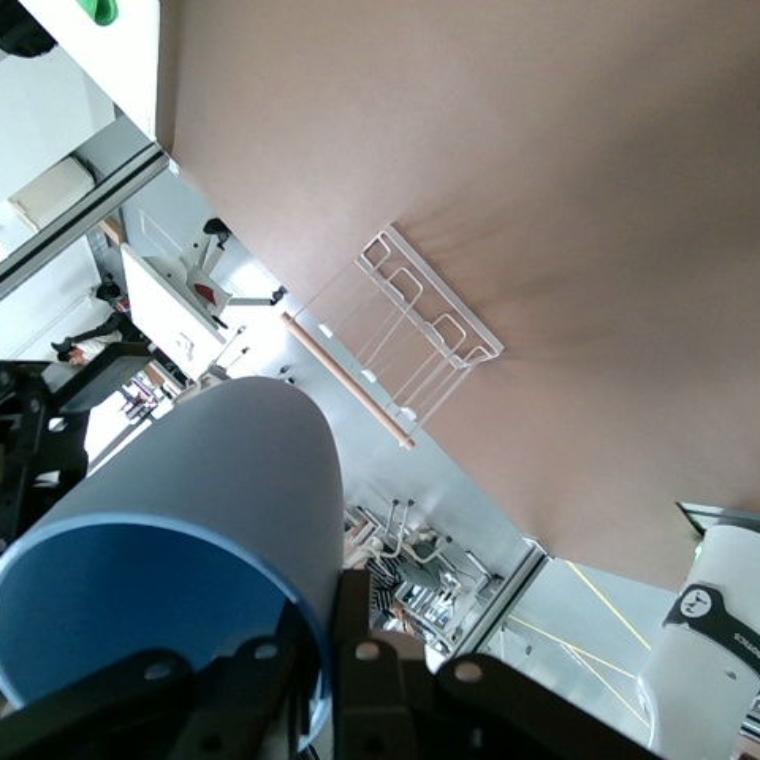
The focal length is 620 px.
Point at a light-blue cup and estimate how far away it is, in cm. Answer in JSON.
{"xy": [179, 550], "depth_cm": 19.9}
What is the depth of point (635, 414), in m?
0.73
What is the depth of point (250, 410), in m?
0.17
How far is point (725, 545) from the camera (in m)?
0.72
